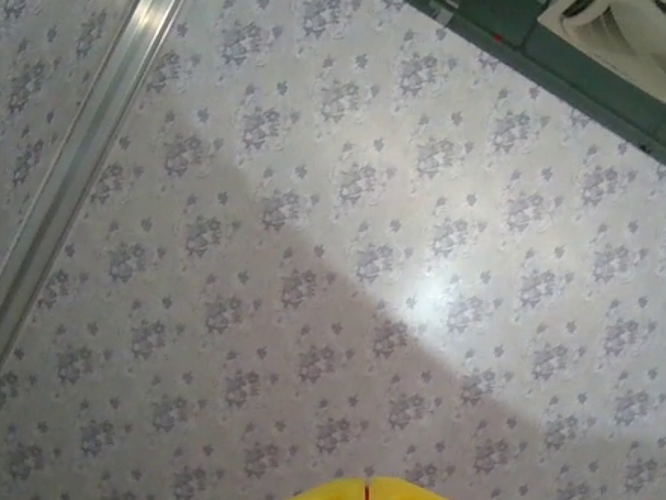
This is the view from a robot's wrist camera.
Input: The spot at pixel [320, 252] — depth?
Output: about 64.1 cm
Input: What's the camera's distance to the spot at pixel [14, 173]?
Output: about 53.4 cm
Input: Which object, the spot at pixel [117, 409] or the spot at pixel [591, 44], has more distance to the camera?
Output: the spot at pixel [591, 44]
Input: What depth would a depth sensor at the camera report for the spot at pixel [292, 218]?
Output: about 63.7 cm
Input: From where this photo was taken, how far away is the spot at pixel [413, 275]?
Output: about 64.5 cm
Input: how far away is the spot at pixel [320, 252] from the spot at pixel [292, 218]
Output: about 4.6 cm
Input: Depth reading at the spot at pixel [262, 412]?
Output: about 65.8 cm
